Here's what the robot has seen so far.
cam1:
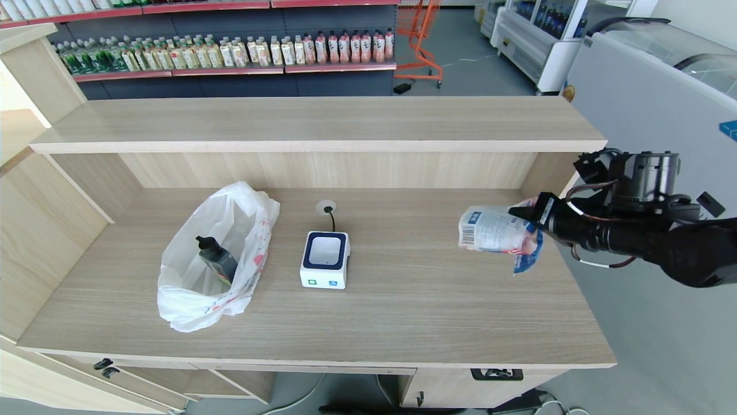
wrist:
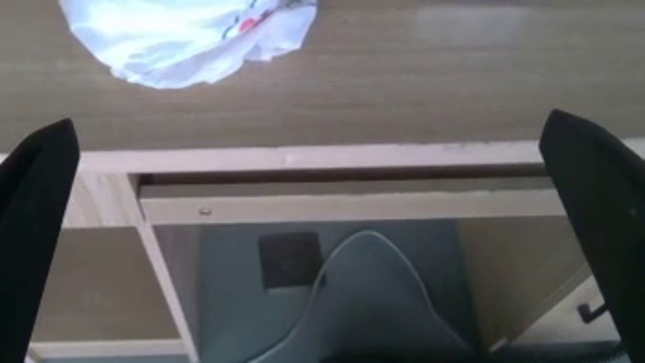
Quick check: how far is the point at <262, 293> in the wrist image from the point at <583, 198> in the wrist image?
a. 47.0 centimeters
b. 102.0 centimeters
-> b.
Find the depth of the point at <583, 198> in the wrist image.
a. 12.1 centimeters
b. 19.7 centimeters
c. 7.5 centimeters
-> a.
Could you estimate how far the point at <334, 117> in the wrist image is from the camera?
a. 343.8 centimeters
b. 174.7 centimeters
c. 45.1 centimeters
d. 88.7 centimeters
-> c.
